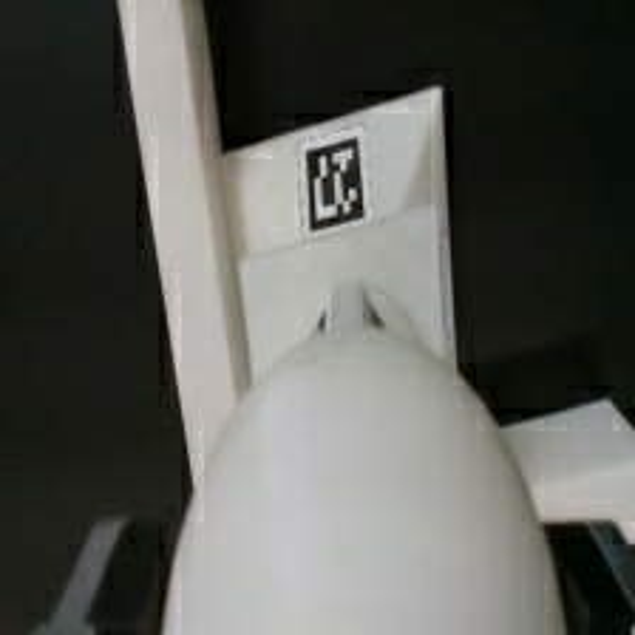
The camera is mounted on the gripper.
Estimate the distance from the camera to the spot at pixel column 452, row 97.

18 cm.

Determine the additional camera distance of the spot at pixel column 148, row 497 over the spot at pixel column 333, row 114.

3 cm.

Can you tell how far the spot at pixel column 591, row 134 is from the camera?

18 cm.

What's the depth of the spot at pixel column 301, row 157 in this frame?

17 cm.

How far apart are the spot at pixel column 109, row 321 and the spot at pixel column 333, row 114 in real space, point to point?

11 cm.

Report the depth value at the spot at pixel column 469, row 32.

17 cm.

